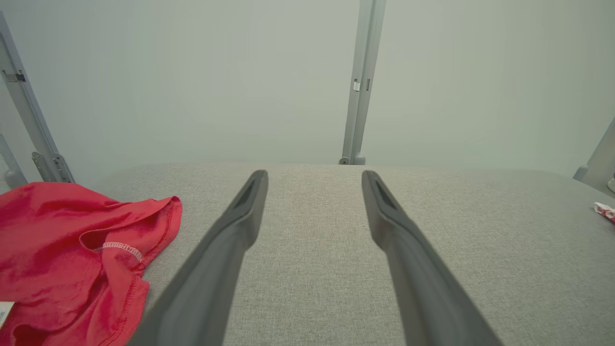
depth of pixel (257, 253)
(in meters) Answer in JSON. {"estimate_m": 0.279}
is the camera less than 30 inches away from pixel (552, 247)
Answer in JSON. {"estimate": true}
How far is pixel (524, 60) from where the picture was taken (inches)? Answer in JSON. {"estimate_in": 27.6}
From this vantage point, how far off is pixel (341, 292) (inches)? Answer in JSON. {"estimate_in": 9.5}
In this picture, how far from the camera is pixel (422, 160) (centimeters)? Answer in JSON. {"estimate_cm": 85.4}
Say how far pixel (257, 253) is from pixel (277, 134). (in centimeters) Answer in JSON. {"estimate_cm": 53.6}
